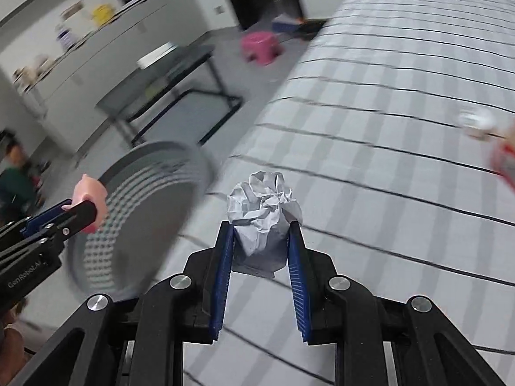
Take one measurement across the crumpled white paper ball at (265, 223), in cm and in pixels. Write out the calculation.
Physical size: about 2.9 cm
Endpoints: (233, 227), (302, 220)
Size in the image = sqrt((302 - 233)^2 + (227 - 220)^2) = 69 px
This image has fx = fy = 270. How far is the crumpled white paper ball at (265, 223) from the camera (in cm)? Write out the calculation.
Depth = focal length * physical size / size in the image = 270 * 2.9 / 69 = 11.3 cm
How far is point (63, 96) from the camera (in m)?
1.802
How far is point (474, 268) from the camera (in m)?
0.130
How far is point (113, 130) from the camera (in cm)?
217.1
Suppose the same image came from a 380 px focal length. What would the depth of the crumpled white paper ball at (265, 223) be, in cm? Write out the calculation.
Depth = focal length * physical size / size in the image = 380 * 2.9 / 69 = 16.0 cm
